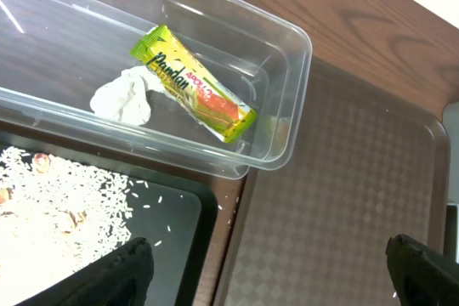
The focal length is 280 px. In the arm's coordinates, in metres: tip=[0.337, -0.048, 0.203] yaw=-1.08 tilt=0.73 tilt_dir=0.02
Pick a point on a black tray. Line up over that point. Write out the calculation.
Black tray: at (187, 212)
Going straight down, the gripper lands at: (190, 219)
Offset right in the picture ≈ -0.004 m
Offset up in the picture ≈ 0.008 m
Picture right, in the arm's axes = (cos(yaw), sin(yaw)) = (cos(-1.08), sin(-1.08)) = (0.471, -0.882)
Picture up, in the arm's axes = (-sin(yaw), cos(yaw)) = (0.882, 0.471)
Move = offset right × picture right + offset up × picture up = -0.004 × (0.471, -0.882) + 0.008 × (0.882, 0.471) = (0.005, 0.007) m
New position = tip + move = (0.337, -0.048) + (0.005, 0.007) = (0.342, -0.041) m
Length of the move = √(0.005² + 0.007²) = 0.009 m
Lined up to begin with (within 0.02 m)? 0.009 < 0.02, so yes
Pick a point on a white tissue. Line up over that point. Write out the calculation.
White tissue: at (119, 104)
Going straight down, the gripper lands at: (190, 219)
Offset right in the picture ≈ -0.073 m
Offset up in the picture ≈ 0.103 m
Picture right, in the arm's axes = (cos(yaw), sin(yaw)) = (cos(-1.08), sin(-1.08)) = (0.471, -0.882)
Picture up, in the arm's axes = (-sin(yaw), cos(yaw)) = (0.882, 0.471)
Move = offset right × picture right + offset up × picture up = -0.073 × (0.471, -0.882) + 0.103 × (0.882, 0.471) = (0.056, 0.113) m
New position = tip + move = (0.337, -0.048) + (0.056, 0.113) = (0.393, 0.065) m
Length of the move = √(0.056² + 0.113²) = 0.126 m
Lined up to begin with (within 0.02 m)? 0.126 ≥ 0.02, so no
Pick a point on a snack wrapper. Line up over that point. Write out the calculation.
Snack wrapper: at (212, 104)
Going straight down, the gripper lands at: (190, 219)
Offset right in the picture ≈ 0.013 m
Offset up in the picture ≈ 0.121 m
Picture right, in the arm's axes = (cos(yaw), sin(yaw)) = (cos(-1.08), sin(-1.08)) = (0.471, -0.882)
Picture up, in the arm's axes = (-sin(yaw), cos(yaw)) = (0.882, 0.471)
Move = offset right × picture right + offset up × picture up = 0.013 × (0.471, -0.882) + 0.121 × (0.882, 0.471) = (0.113, 0.046) m
New position = tip + move = (0.337, -0.048) + (0.113, 0.046) = (0.450, -0.002) m
Length of the move = √(0.113² + 0.046²) = 0.122 m
Lined up to begin with (within 0.02 m)? 0.122 ≥ 0.02, so no
